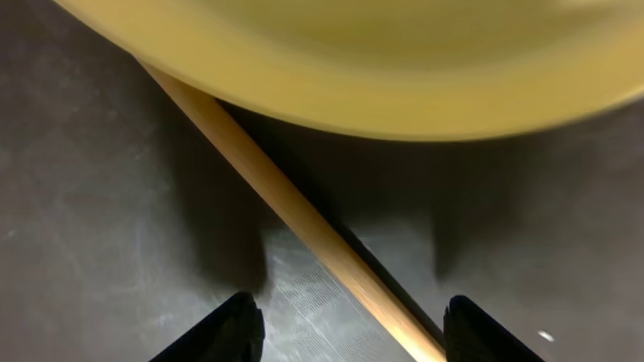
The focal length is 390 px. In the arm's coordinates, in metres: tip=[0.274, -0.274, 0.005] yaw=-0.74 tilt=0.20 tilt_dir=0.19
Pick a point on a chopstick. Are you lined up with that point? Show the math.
Chopstick: at (313, 234)
Going straight down, the gripper lands at: (344, 289)
Offset right in the picture ≈ -0.008 m
Offset up in the picture ≈ 0.016 m
Picture right, in the arm's axes = (cos(yaw), sin(yaw)) = (cos(-0.74), sin(-0.74)) = (0.738, -0.674)
Picture up, in the arm's axes = (-sin(yaw), cos(yaw)) = (0.674, 0.738)
Move = offset right · picture right + offset up · picture up = -0.008 · (0.738, -0.674) + 0.016 · (0.674, 0.738) = (0.005, 0.017) m
Target = tip + move = (0.274, -0.274) + (0.005, 0.017) = (0.279, -0.257) m
Distance to move = √(0.005² + 0.017²) = 0.018 m
Lined up (within 0.02 m)? 0.018 < 0.02, so yes
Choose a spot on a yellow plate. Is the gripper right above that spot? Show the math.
Yellow plate: at (422, 31)
Going straight down, the gripper lands at: (344, 289)
Offset right in the picture ≈ 0.017 m
Offset up in the picture ≈ 0.064 m
Picture right, in the arm's axes = (cos(yaw), sin(yaw)) = (cos(-0.74), sin(-0.74)) = (0.738, -0.674)
Picture up, in the arm's axes = (-sin(yaw), cos(yaw)) = (0.674, 0.738)
Move = offset right · picture right + offset up · picture up = 0.017 · (0.738, -0.674) + 0.064 · (0.674, 0.738) = (0.056, 0.036) m
Target = tip + move = (0.274, -0.274) + (0.056, 0.036) = (0.330, -0.238) m
Distance to move = √(0.056² + 0.036²) = 0.067 m
Lined up (within 0.02 m)? 0.067 ≥ 0.02, so no
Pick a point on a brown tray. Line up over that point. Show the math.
Brown tray: at (83, 199)
Going straight down, the gripper lands at: (344, 289)
Offset right in the picture ≈ -0.062 m
Offset up in the picture ≈ 0.026 m
Picture right, in the arm's axes = (cos(yaw), sin(yaw)) = (cos(-0.74), sin(-0.74)) = (0.738, -0.674)
Picture up, in the arm's axes = (-sin(yaw), cos(yaw)) = (0.674, 0.738)
Move = offset right · picture right + offset up · picture up = -0.062 · (0.738, -0.674) + 0.026 · (0.674, 0.738) = (-0.028, 0.061) m
Target = tip + move = (0.274, -0.274) + (-0.028, 0.061) = (0.246, -0.213) m
Distance to move = √((-0.028)² + 0.061²) = 0.067 m
Lined up before moving (within 0.02 m)? 0.067 ≥ 0.02, so no
